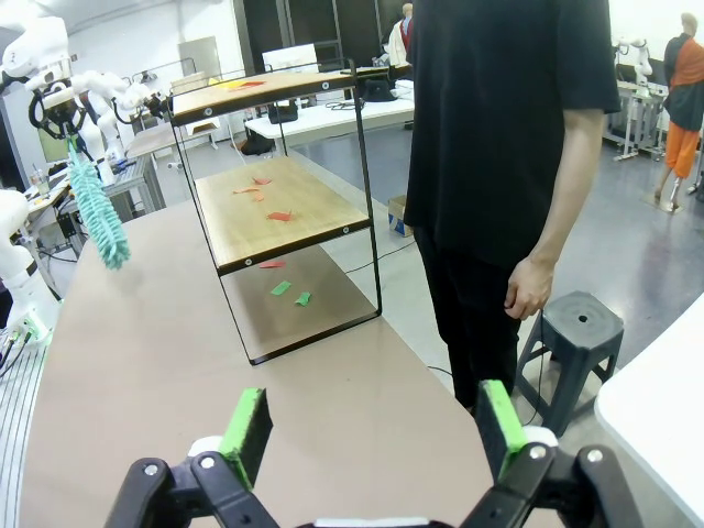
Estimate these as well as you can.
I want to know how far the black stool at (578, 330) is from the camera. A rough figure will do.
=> 104 cm
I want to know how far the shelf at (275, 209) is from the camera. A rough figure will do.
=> 57 cm
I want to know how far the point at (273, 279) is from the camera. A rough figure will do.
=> 71 cm
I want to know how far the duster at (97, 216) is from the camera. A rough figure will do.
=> 69 cm
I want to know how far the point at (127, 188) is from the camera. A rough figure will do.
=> 207 cm
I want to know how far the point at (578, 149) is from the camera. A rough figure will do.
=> 48 cm
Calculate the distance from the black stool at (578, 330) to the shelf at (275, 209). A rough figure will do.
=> 95 cm
